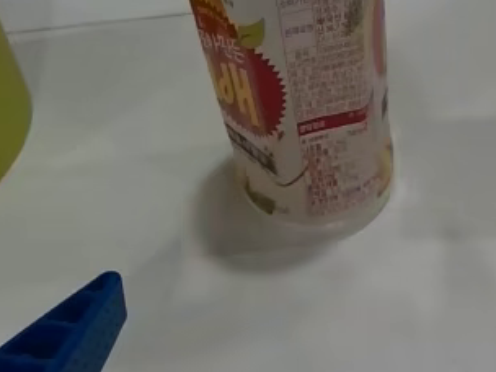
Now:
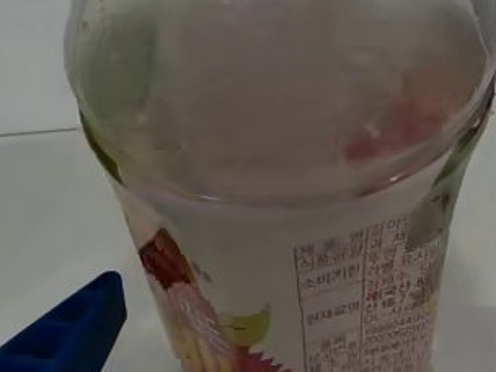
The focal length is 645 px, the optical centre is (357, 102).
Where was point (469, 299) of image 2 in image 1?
[428, 115]
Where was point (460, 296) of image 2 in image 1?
[422, 113]
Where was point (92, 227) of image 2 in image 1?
[159, 77]
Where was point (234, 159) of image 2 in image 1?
out of view
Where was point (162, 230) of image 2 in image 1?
out of view
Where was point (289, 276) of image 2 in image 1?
out of view
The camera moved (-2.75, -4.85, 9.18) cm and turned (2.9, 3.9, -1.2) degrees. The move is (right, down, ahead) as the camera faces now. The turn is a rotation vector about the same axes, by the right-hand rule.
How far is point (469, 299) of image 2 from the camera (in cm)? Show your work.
In image 1: (428, 115)
Lens distortion: small
Corrected for the turn = (428, 115) rotated by (-2.9, -3.9, 1.2) degrees = (383, 149)
Shift in y = 149 - 299 = -150 px
Pixels from centre = 149 - 102 = 47 px
Depth = (focal length * move down - pixels from centre * move ahead) / shift = (645 * (-4.85) - 47 * 9.18) / (-150) = (-3128.25 - 431.46) / (-150) = -3559.71 / (-150) = 23.7 cm
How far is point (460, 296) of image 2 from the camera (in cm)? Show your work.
In image 1: (422, 113)
Lens distortion: small
Corrected for the turn = (422, 113) rotated by (-2.9, -3.9, 1.2) degrees = (377, 146)
Shift in y = 146 - 296 = -150 px
Pixels from centre = 146 - 102 = 44 px
Depth = (focal length * move down - pixels from centre * move ahead) / shift = (645 * (-4.85) - 44 * 9.18) / (-150) = (-3128.25 - 403.92) / (-150) = -3532.17 / (-150) = 23.5 cm
